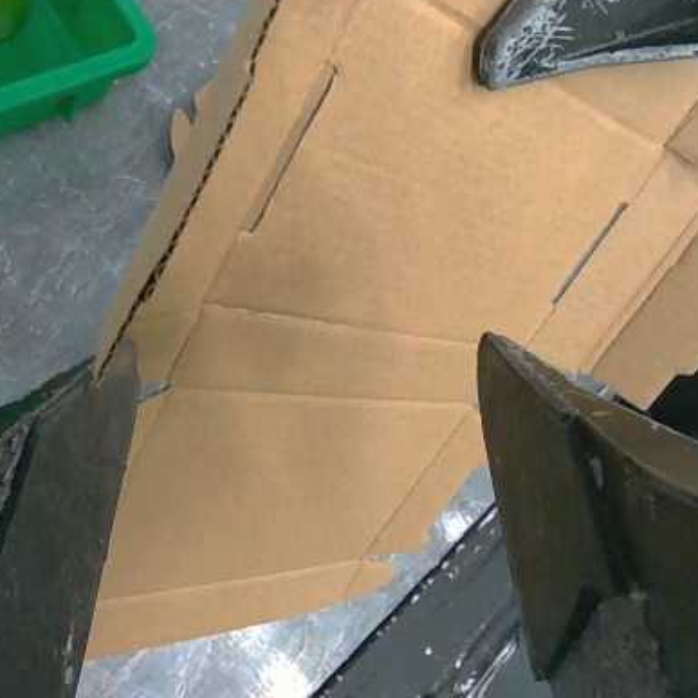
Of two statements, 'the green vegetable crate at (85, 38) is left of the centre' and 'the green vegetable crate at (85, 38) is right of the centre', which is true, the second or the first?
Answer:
The first.
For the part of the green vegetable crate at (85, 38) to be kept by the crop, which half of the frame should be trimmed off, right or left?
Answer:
Right.
